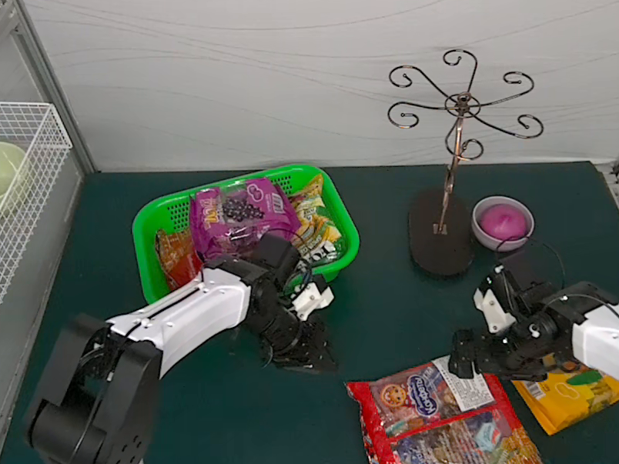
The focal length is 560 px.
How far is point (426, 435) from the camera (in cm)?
83.2
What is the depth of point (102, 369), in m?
0.524
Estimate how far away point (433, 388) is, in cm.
87.4
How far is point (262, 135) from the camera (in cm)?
117.5
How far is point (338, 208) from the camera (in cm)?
105.6
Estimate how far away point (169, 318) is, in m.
0.546
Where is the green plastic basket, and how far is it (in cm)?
(177, 215), 107.9 cm
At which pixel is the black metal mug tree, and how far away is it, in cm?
(443, 229), 110.9 cm
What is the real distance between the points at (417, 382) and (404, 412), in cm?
4.9
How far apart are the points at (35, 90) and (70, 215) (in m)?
0.263
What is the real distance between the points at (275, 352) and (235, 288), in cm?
17.9
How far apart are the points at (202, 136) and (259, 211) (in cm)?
26.5
